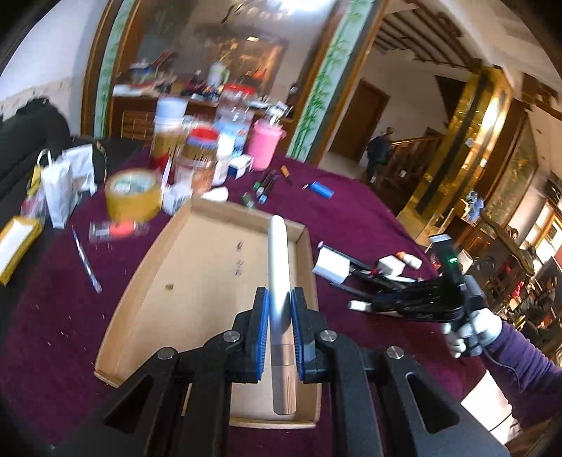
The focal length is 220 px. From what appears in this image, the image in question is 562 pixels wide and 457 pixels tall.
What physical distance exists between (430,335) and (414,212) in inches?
88.94

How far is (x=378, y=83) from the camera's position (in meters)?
3.653

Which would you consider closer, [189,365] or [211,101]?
[189,365]

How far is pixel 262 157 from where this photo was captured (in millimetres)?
608

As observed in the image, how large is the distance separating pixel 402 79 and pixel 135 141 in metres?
5.424

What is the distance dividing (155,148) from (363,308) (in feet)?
1.639

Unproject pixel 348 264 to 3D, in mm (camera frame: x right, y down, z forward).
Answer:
(137, 57, 411)

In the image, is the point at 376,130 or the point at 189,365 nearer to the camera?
the point at 189,365

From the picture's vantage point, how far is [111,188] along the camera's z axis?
281 millimetres

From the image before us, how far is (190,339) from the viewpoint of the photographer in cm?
20.9

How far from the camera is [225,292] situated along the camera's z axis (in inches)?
10.81

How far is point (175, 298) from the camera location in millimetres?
240

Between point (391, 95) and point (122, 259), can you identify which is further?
point (391, 95)

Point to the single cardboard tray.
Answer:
(148, 260)

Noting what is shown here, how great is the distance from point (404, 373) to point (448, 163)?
8.350 ft

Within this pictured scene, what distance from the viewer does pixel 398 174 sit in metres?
3.347

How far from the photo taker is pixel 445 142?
1710 mm

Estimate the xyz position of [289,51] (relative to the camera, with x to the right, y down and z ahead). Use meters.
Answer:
(0.064, -1.214, 1.037)
